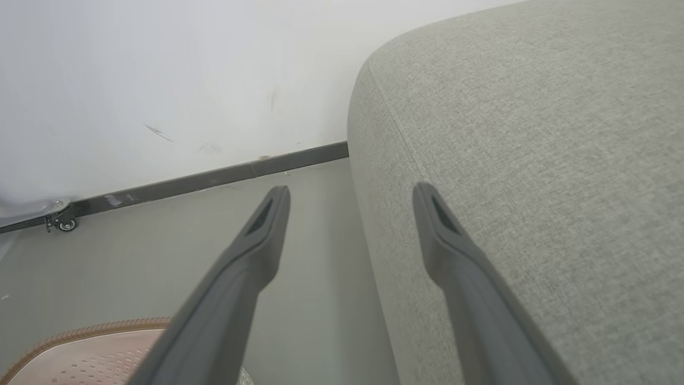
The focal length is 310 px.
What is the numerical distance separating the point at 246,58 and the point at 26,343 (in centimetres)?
68.8

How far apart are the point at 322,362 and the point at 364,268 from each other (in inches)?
6.39

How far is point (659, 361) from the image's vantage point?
0.101 m

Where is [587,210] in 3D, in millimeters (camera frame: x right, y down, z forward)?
(108, 8, 139)

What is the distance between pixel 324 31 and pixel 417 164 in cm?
47.3

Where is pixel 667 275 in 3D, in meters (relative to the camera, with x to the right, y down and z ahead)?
(0.119, 0.030, 0.113)

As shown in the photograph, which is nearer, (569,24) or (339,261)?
(569,24)

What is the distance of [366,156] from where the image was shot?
30.3 centimetres

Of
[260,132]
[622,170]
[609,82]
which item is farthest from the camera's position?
[260,132]

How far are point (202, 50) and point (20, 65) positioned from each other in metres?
0.344

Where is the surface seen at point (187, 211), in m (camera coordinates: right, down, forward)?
(-0.370, 0.047, 0.739)

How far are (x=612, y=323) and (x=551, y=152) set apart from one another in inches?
3.36

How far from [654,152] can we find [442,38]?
206mm

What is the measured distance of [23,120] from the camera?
610mm

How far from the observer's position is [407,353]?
7.88 inches

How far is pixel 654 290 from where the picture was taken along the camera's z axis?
0.113 meters

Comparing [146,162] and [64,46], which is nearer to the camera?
[64,46]

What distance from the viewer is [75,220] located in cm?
76.8

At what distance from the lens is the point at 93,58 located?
0.553 meters

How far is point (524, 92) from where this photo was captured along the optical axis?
19.9cm

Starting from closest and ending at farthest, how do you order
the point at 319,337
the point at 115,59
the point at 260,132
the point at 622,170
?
the point at 622,170, the point at 319,337, the point at 115,59, the point at 260,132

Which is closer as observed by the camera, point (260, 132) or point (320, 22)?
point (320, 22)

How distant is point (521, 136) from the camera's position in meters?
0.177
